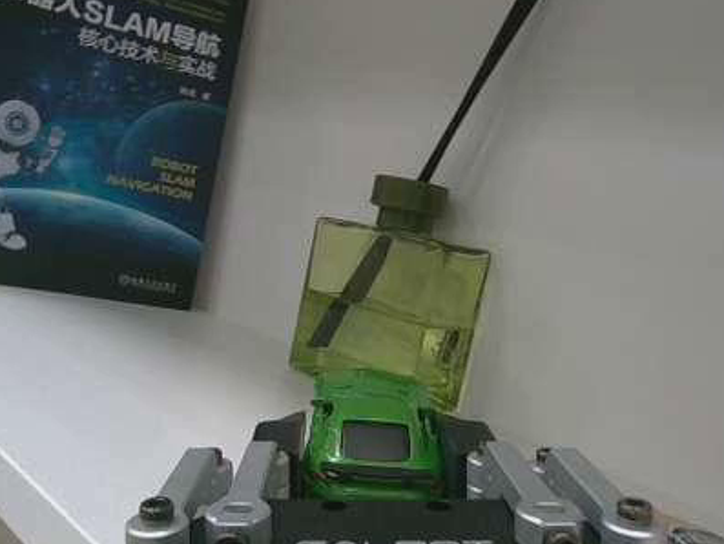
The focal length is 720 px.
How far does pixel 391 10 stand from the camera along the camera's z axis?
1.355 ft

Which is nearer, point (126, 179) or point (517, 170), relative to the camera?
point (517, 170)

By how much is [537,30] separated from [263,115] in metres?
0.208

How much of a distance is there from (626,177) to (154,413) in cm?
22.2

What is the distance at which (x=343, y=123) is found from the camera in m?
0.432

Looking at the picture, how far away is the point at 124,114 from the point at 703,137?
348mm

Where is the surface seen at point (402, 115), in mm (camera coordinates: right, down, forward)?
(22, -88, 401)

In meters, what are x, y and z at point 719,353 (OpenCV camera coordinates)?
(0.139, 0.032, 0.281)

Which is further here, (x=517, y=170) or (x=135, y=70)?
(x=135, y=70)

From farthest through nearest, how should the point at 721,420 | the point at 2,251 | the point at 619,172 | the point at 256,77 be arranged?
the point at 256,77, the point at 2,251, the point at 619,172, the point at 721,420

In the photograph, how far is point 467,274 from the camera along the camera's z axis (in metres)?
0.334

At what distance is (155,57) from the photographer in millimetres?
474

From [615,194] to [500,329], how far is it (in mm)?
83

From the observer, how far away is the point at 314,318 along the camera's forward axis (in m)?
0.370

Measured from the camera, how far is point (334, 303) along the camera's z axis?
1.193 feet

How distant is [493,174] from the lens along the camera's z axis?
36.2 centimetres

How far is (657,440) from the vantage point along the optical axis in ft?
0.960
